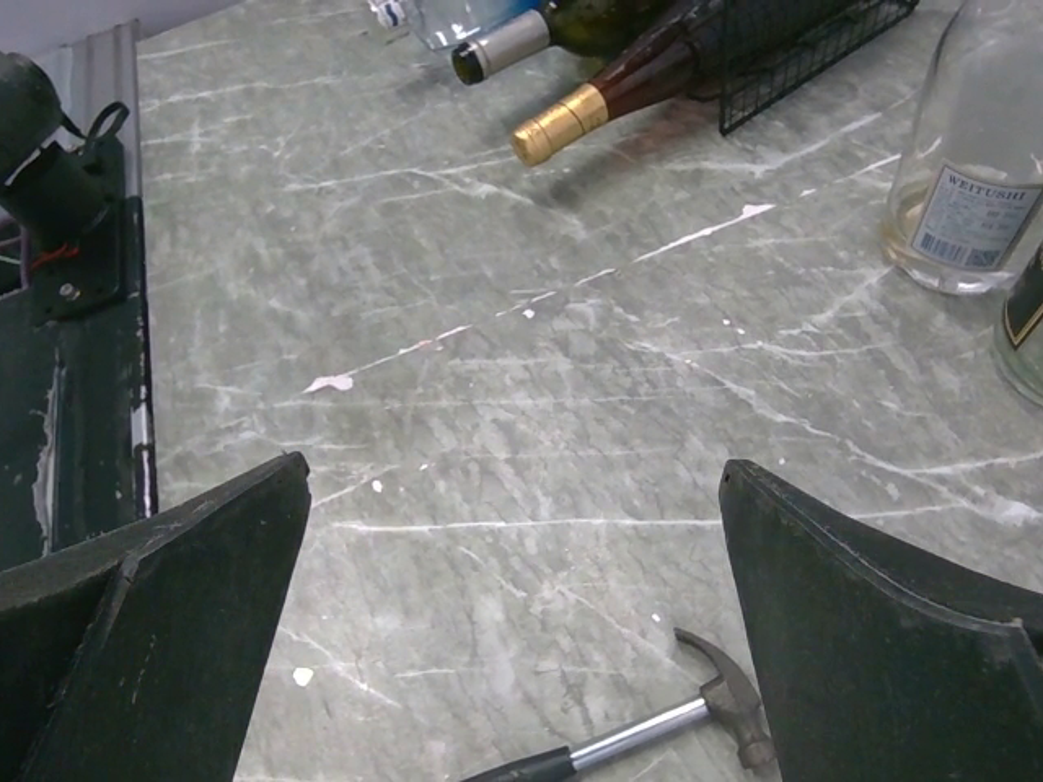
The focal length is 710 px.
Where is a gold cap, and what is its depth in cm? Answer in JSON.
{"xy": [574, 114], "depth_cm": 46.6}
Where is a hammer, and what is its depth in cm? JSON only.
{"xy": [729, 699], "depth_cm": 31.0}
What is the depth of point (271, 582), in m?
0.13
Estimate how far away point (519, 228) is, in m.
0.49
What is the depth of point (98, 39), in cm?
72.4
